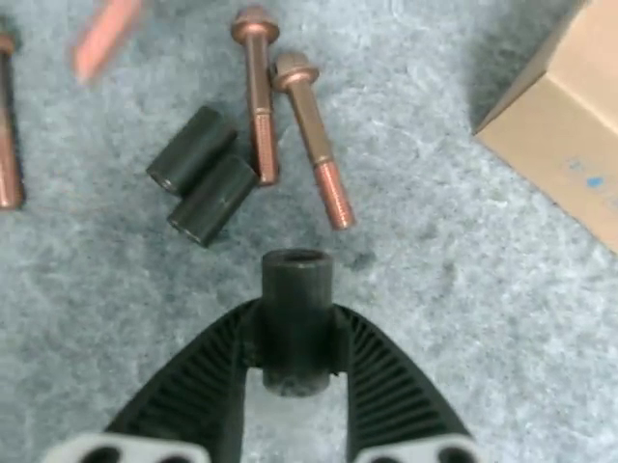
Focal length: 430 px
Q1. What depth does the camera see the edge bolt at (x=8, y=126) at? Tell me briefly.
A1. Along the camera's viewing axis, the edge bolt at (x=8, y=126) is 15.9 centimeters out.

Q2. What depth does the camera see the spare sleeve at (x=190, y=149) at? Tell me briefly.
A2. Along the camera's viewing axis, the spare sleeve at (x=190, y=149) is 16.2 centimeters out.

Q3. What depth does the camera see the surface at (x=408, y=278) at? Tell me briefly.
A3. Along the camera's viewing axis, the surface at (x=408, y=278) is 17.7 centimeters out.

Q4. What depth does the camera see the black sleeve at (x=296, y=280) at? Tell me briefly.
A4. Along the camera's viewing axis, the black sleeve at (x=296, y=280) is 11.1 centimeters out.

Q5. What depth does the camera see the loose bolt at (x=256, y=92) at? Tell me briefly.
A5. Along the camera's viewing axis, the loose bolt at (x=256, y=92) is 17.7 centimeters out.

